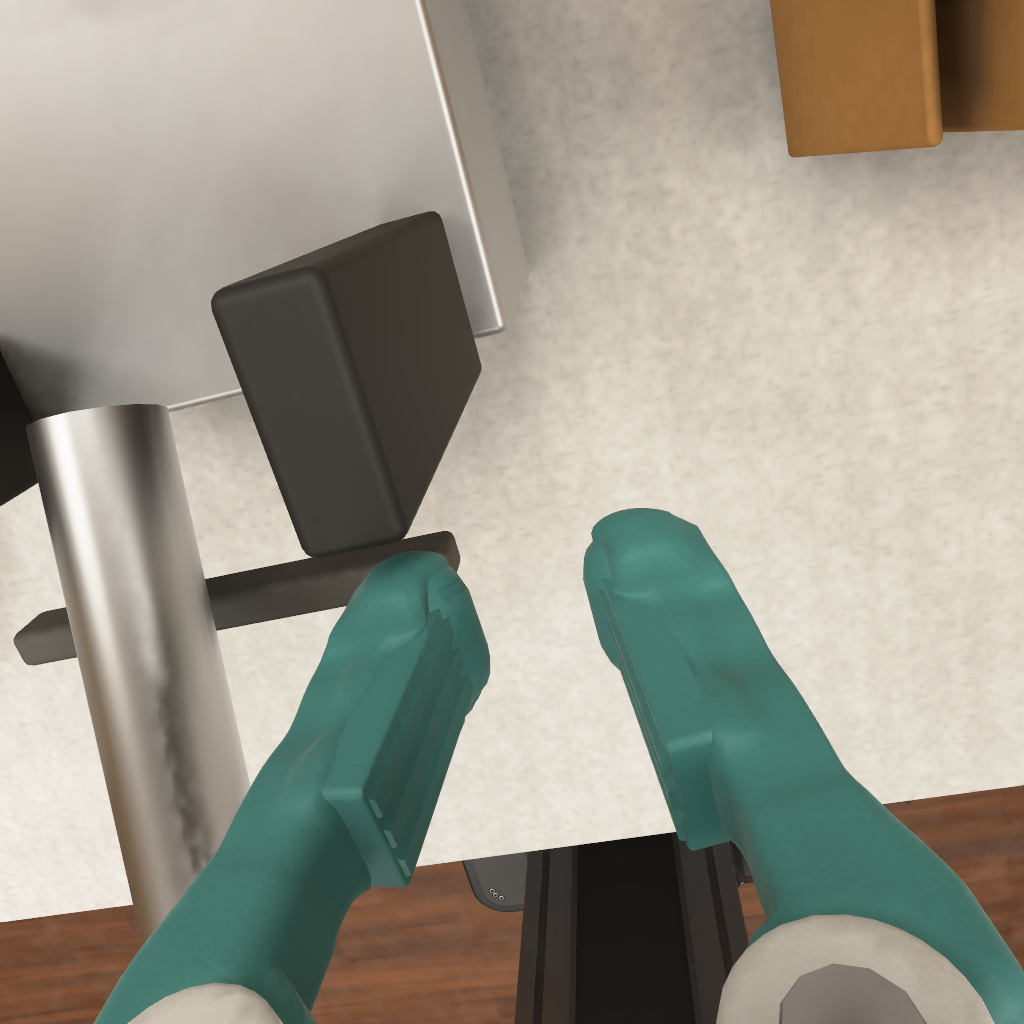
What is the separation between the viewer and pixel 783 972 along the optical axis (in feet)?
0.200

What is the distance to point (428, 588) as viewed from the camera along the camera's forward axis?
0.112m

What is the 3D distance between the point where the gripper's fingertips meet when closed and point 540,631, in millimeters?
179

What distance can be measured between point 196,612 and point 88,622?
16 mm

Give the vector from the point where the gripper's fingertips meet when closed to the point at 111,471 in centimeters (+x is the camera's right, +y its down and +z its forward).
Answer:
(-6.6, -1.9, 1.2)

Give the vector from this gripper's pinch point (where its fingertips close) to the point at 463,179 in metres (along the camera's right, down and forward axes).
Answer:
(-0.013, -0.077, 0.045)

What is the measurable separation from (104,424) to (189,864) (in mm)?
71

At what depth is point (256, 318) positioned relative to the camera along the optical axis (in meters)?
0.095

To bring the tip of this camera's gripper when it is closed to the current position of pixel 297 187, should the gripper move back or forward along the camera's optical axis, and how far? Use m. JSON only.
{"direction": "forward", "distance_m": 0.048}

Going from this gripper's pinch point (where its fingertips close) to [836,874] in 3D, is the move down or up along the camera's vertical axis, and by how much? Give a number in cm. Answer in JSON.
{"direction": "down", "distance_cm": 1.6}

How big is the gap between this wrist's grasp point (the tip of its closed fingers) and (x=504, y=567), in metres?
0.168

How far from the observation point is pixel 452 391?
0.146 meters

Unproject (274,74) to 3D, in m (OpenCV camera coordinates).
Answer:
(-0.045, -0.083, 0.163)

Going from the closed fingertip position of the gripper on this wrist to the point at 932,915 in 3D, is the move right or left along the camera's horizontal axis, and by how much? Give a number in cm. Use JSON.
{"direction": "right", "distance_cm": 2.8}

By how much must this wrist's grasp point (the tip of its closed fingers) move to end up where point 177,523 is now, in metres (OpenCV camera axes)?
(-0.059, -0.010, 0.020)

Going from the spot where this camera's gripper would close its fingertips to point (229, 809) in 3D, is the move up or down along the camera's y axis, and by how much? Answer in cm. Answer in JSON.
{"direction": "down", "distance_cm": 3.7}

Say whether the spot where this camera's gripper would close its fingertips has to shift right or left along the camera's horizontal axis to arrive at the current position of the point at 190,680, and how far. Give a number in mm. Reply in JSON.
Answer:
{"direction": "left", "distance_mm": 55}

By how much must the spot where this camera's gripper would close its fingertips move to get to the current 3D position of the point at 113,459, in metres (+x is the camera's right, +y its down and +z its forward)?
(-0.066, -0.020, 0.013)

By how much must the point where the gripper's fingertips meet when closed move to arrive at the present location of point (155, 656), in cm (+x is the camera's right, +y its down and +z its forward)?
(-6.0, 1.1, 1.3)
